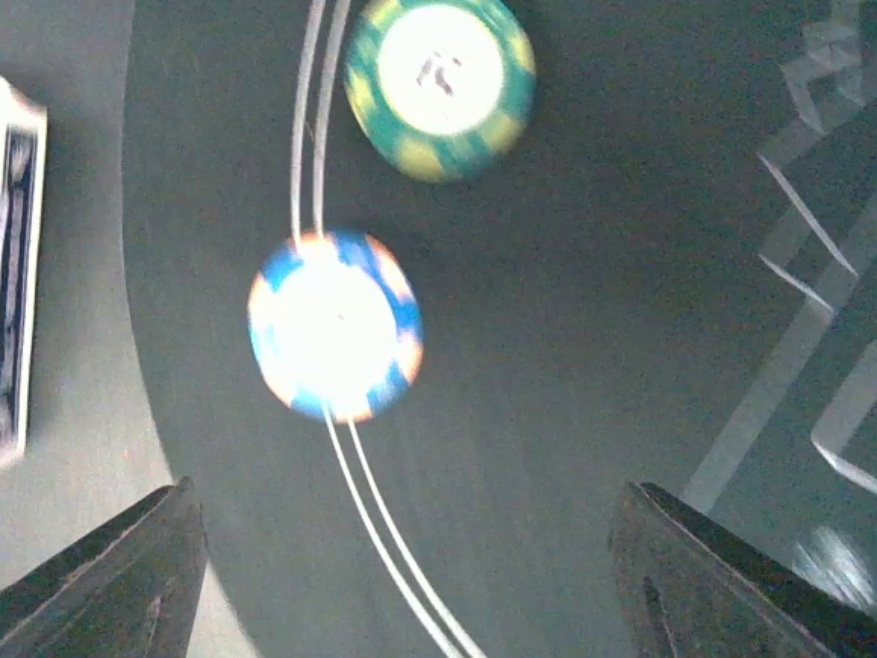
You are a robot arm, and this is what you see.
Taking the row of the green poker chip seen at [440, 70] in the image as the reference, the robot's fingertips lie below it.
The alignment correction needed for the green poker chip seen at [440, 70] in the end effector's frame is 0.6 cm right and 6.2 cm up.
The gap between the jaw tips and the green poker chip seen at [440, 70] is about 9.2 cm.
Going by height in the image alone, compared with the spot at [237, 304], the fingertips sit lower.
